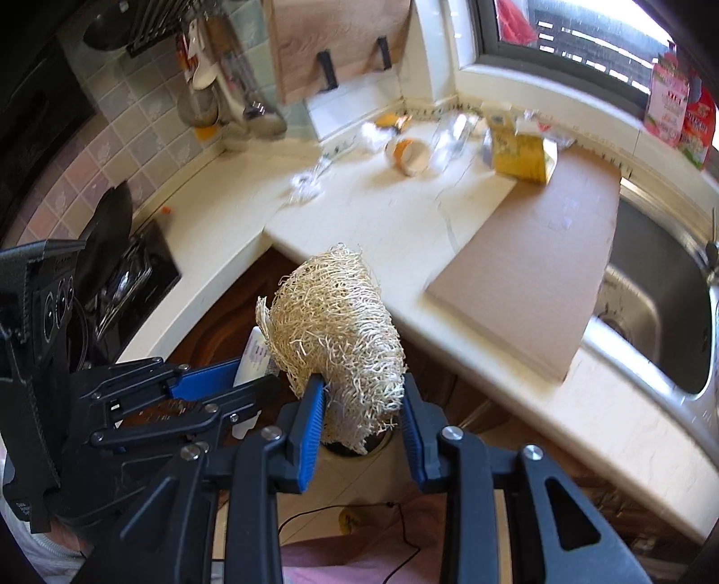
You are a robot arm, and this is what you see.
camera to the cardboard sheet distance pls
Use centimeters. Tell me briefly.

The camera is separated from the cardboard sheet by 26.1 cm.

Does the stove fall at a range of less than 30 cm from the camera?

No

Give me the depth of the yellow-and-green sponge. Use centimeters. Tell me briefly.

This image doesn't seem to have a yellow-and-green sponge in it.

